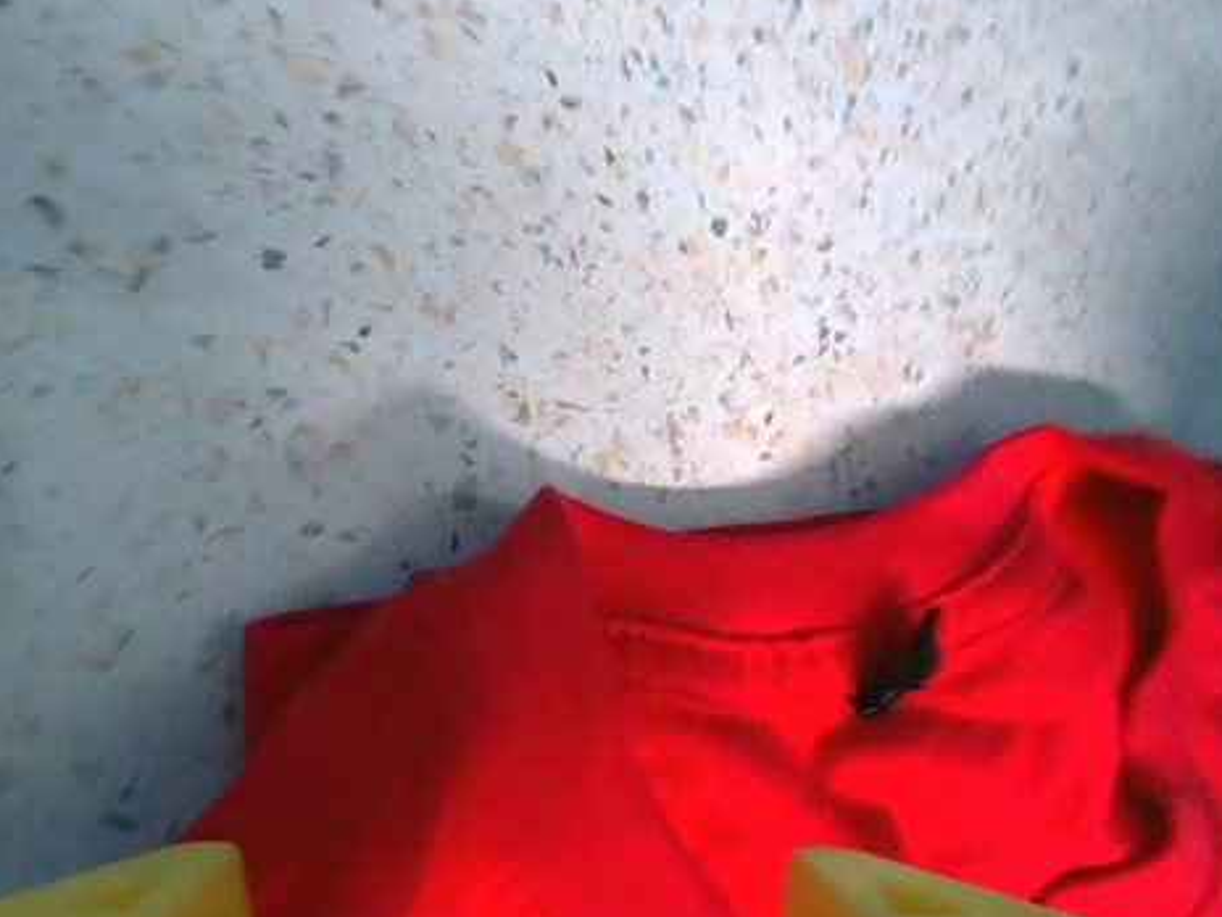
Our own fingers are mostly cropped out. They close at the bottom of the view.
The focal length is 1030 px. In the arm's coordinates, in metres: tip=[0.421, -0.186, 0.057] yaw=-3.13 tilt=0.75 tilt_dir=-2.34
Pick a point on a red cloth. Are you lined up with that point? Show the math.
Red cloth: at (530, 789)
Where the gripper would land if lowered vertically: (406, 845)
Offset right in the picture ≈ 0.015 m
Offset up in the picture ≈ 0.004 m
Picture right, in the arm's axes = (cos(yaw), sin(yaw)) = (cos(-3.13), sin(-3.13)) = (-1.000, -0.012)
Picture up, in the arm's axes = (-sin(yaw), cos(yaw)) = (0.012, -1.000)
Move = offset right * picture right + offset up * picture up = 0.015 * (-1.000, -0.012) + 0.004 * (0.012, -1.000) = (-0.015, -0.004) m
Target = tip + move = (0.421, -0.186) + (-0.015, -0.004) = (0.406, -0.190) m
Length of the move = sqrt((-0.015)^2 + (-0.004)^2) = 0.016 m
Lined up (within 0.02 m)? 0.016 < 0.02, so yes
